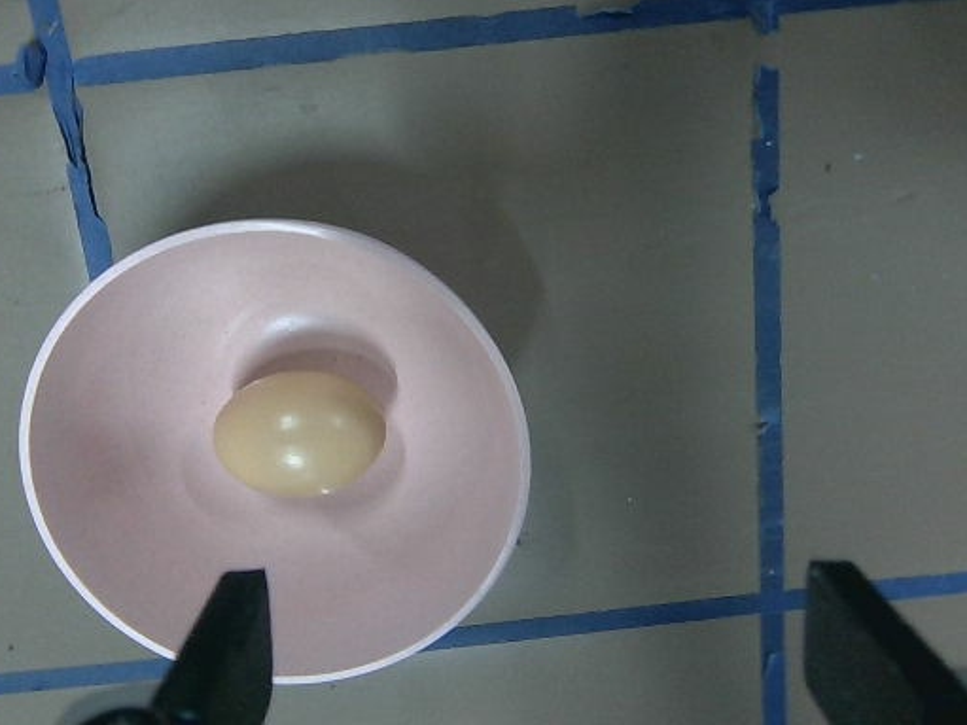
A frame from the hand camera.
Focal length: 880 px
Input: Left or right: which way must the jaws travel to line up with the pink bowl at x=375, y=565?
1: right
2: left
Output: 2: left
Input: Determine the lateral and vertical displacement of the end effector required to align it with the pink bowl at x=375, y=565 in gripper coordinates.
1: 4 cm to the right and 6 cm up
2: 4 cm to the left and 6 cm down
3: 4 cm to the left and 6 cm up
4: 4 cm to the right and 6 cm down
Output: 2: 4 cm to the left and 6 cm down
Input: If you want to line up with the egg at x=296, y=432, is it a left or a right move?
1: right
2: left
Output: 2: left
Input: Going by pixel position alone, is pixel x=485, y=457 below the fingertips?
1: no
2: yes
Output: 1: no
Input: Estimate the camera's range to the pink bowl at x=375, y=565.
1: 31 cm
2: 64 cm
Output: 1: 31 cm
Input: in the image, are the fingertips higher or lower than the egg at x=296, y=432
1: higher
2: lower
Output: 2: lower
